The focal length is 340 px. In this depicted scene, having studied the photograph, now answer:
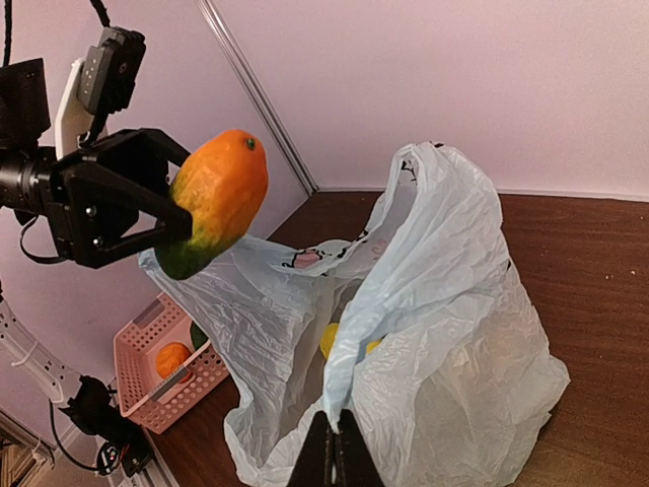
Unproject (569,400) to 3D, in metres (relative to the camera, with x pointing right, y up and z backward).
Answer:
(0.247, -0.163, -0.268)

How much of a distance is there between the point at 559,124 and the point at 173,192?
55.2 cm

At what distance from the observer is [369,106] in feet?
2.233

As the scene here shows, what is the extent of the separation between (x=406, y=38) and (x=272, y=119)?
47.4 cm

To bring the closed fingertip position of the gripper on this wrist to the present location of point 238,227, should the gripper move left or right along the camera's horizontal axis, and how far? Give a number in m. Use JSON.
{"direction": "left", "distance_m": 0.055}

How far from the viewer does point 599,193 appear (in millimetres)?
454

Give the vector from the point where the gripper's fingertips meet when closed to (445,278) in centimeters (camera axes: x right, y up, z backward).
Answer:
(5.0, 3.8, -5.4)

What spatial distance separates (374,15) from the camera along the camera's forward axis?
1.719 feet

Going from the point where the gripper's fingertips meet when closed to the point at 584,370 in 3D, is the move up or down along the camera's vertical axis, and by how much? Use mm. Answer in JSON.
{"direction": "down", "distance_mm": 84}

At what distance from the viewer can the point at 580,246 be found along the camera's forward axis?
40.4 cm

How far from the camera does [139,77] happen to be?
0.652 meters

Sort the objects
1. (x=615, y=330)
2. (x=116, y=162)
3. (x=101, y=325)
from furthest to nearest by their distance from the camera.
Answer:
1. (x=101, y=325)
2. (x=615, y=330)
3. (x=116, y=162)

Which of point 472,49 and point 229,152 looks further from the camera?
point 472,49

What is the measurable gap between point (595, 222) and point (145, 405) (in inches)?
29.48

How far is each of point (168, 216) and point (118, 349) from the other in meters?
0.610

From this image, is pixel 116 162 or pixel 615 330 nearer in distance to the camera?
pixel 116 162

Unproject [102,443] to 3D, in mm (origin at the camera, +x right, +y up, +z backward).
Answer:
(-456, -407, -504)

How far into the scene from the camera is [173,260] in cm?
20.2

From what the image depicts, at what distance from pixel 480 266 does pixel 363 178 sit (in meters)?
0.714

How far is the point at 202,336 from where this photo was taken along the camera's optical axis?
0.595 meters

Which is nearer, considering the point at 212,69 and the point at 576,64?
the point at 576,64

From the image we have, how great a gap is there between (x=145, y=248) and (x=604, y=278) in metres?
0.496

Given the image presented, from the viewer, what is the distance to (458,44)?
47.1 centimetres

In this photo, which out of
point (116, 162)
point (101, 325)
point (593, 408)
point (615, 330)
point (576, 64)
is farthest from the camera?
point (101, 325)

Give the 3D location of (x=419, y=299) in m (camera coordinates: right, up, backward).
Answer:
(0.038, -0.024, -0.140)

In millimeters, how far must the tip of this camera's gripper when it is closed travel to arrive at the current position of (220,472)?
419

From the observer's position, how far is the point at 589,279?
358 millimetres
